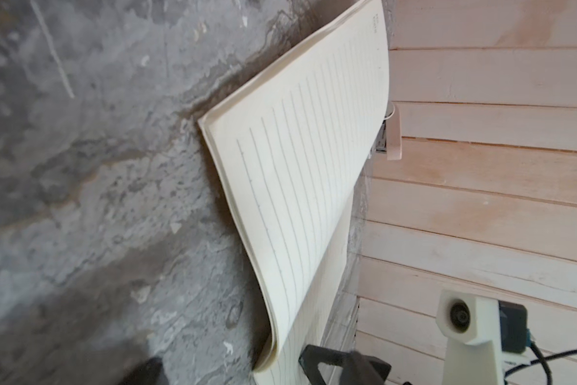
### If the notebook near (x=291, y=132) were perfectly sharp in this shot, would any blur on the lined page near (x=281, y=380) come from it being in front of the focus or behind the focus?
behind the focus

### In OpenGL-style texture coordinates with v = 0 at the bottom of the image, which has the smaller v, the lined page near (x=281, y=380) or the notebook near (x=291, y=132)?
the lined page

